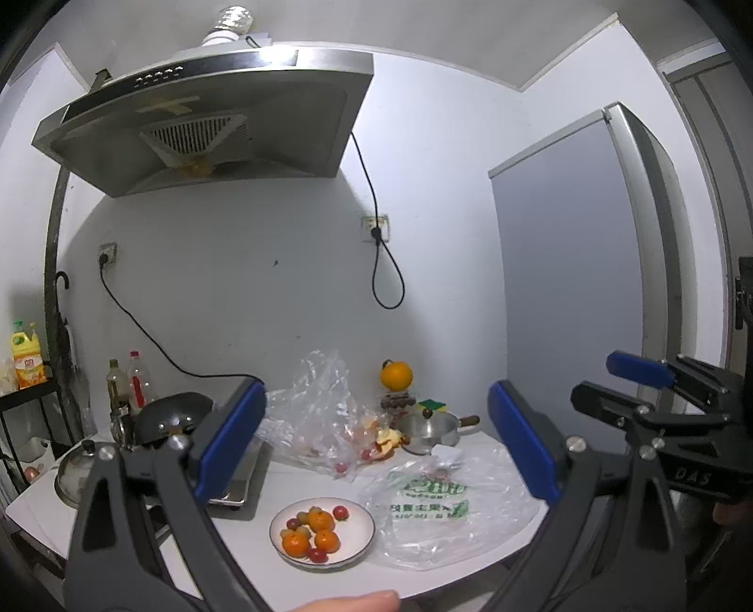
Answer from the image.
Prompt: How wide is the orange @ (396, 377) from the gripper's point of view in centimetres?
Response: Approx. 9.6 cm

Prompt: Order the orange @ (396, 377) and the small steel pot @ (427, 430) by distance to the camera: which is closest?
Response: The small steel pot

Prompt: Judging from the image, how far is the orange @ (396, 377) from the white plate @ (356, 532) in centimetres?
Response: Approx. 49.2 cm

